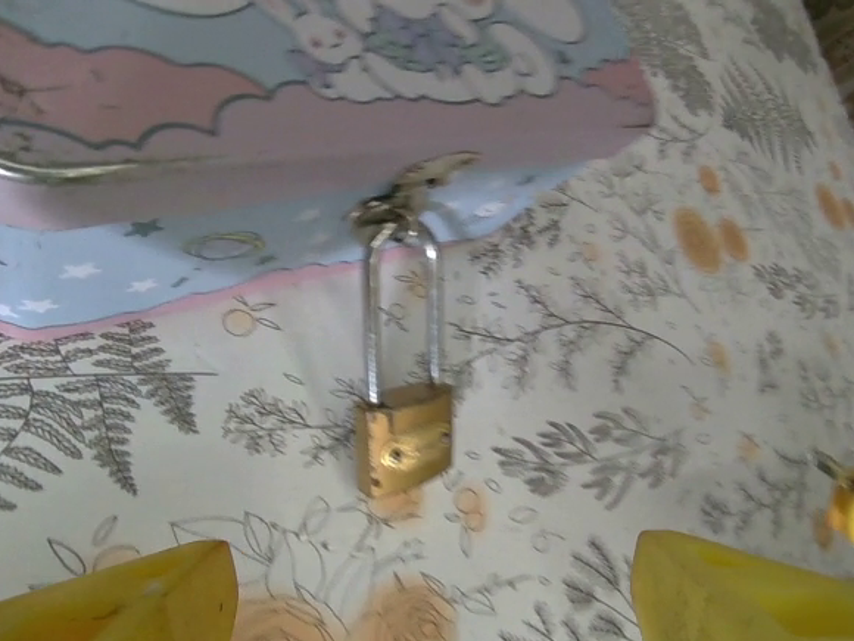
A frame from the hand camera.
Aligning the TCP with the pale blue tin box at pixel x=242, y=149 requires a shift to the left.
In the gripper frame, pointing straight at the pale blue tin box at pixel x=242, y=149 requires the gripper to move up.
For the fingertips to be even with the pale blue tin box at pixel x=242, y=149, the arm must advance 2.3 cm.
